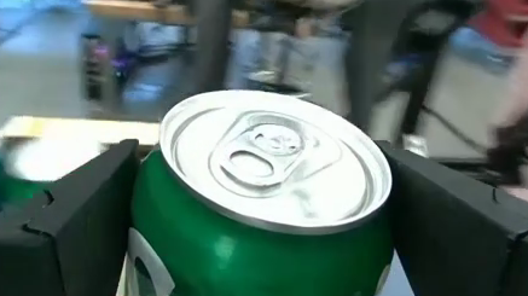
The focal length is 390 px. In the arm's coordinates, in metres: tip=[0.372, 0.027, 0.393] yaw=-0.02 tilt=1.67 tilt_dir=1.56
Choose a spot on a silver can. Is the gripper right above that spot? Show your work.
Silver can: pixel (271, 158)
Where the gripper would land: (256, 158)
Gap right in the image: about 0.002 m
Gap up in the image: about -0.010 m
Image right, in the arm's axes = (cos(yaw), sin(yaw)) = (cos(-0.02), sin(-0.02)) = (1.000, -0.020)
Image up, in the arm's axes = (-sin(yaw), cos(yaw)) = (0.020, 1.000)
Move = gap right * image right + gap up * image up = 0.002 * (1.000, -0.020) + (-0.010) * (0.020, 1.000) = (0.002, -0.010) m
Goal = tip + move = (0.372, 0.027) + (0.002, -0.010) = (0.374, 0.017) m
Length of the move = sqrt(0.002^2 + (-0.010)^2) = 0.010 m
Lined up (within 0.02 m)? 0.010 < 0.02, so yes
